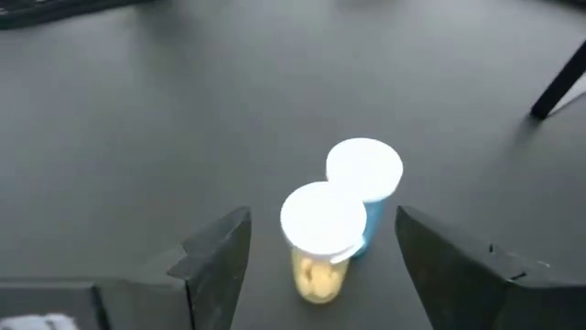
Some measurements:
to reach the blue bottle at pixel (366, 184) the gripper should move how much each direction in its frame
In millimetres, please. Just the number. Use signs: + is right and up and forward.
+15, +13, +1
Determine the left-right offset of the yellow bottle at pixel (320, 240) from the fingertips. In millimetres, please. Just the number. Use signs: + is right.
-2
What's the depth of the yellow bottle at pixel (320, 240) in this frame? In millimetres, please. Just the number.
94
